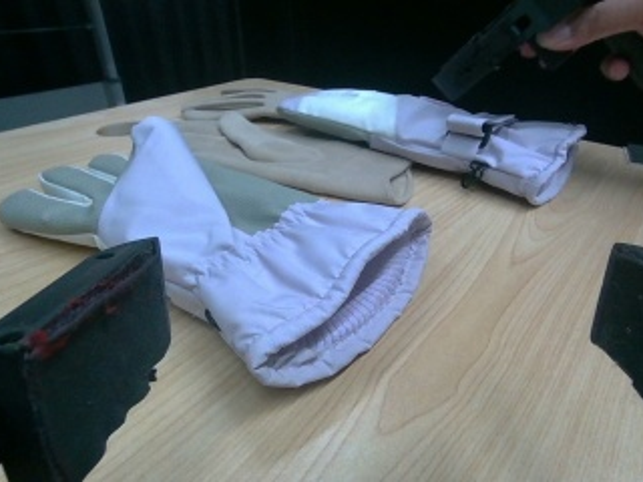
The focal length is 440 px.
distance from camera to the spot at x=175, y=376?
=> 16.8 cm
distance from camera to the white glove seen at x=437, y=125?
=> 31.8 cm
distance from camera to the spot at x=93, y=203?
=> 23.4 cm
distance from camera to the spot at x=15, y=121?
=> 143.7 cm
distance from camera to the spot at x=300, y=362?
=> 15.5 cm
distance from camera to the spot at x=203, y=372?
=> 17.0 cm
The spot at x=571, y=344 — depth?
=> 17.8 cm
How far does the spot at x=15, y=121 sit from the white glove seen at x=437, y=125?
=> 158.4 cm
